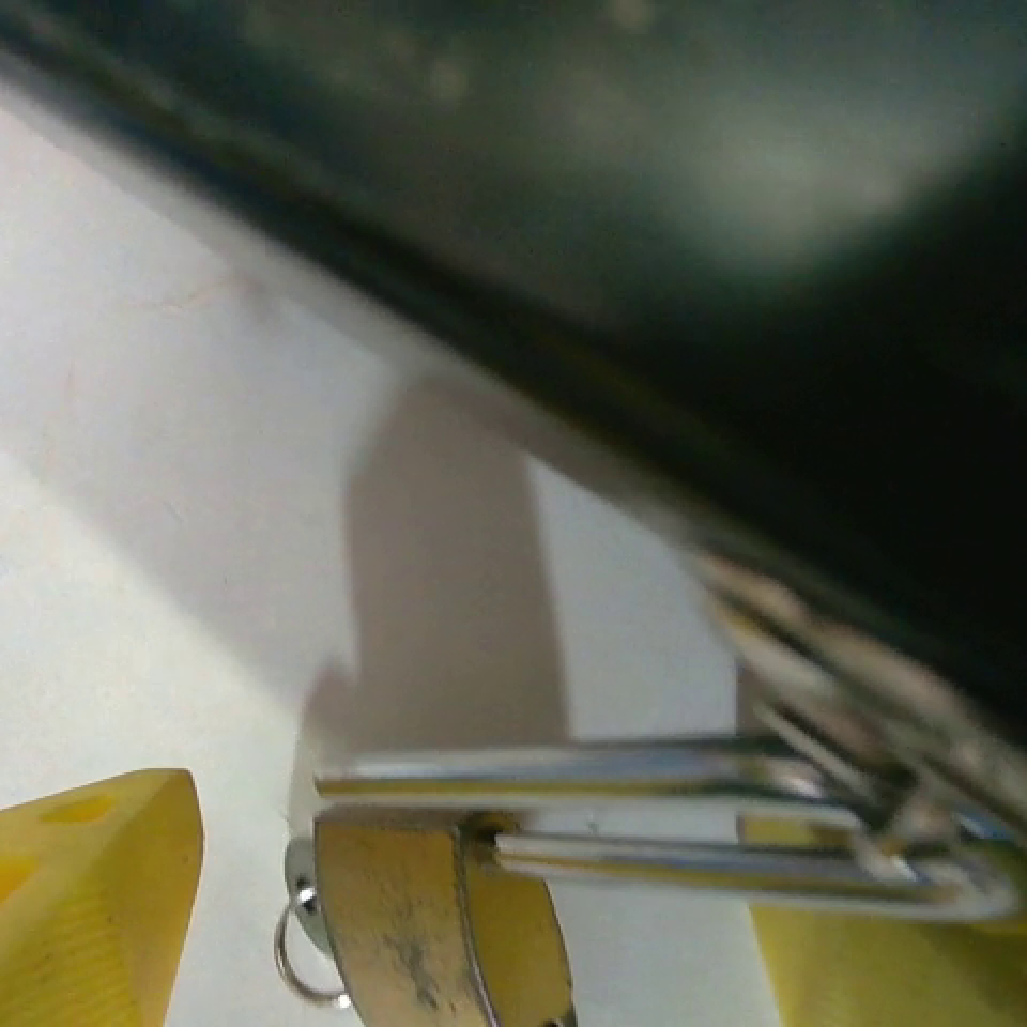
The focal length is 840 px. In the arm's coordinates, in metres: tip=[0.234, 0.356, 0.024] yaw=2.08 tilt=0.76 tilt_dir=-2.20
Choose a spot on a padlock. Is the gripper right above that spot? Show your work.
Padlock: pixel (431, 927)
Spot straight below the gripper: (478, 814)
Error right in the picture ≈ -0.003 m
Error up in the picture ≈ -0.011 m
Picture right, in the arm's axes = (cos(yaw), sin(yaw)) = (cos(2.08), sin(2.08)) = (-0.487, 0.873)
Picture up, in the arm's axes = (-sin(yaw), cos(yaw)) = (-0.873, -0.487)
Move = error right * picture right + error up * picture up = -0.003 * (-0.487, 0.873) + (-0.011) * (-0.873, -0.487) = (0.011, 0.003) m
Target = tip + move = (0.234, 0.356) + (0.011, 0.003) = (0.245, 0.359) m
Length of the move = sqrt(0.011^2 + 0.003^2) = 0.011 m
Lined up (within 0.02 m)? 0.011 < 0.02, so yes
